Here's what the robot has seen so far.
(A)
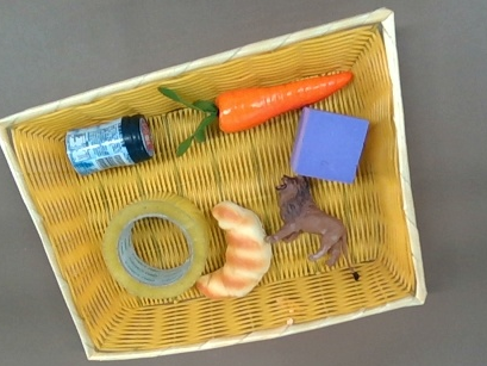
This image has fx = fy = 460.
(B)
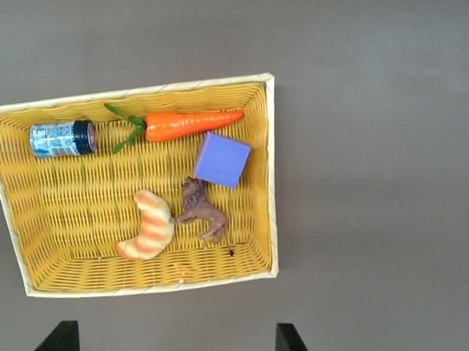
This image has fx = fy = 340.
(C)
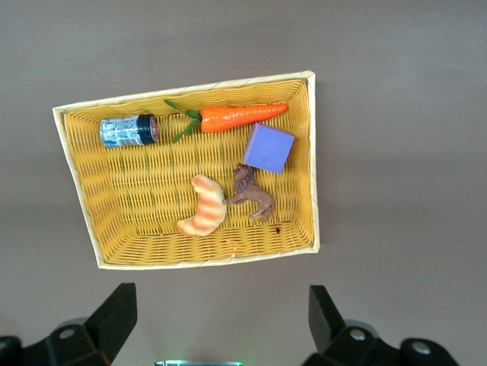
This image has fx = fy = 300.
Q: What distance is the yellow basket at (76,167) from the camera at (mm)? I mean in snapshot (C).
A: 461mm
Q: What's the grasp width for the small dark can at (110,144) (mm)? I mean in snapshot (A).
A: 45mm
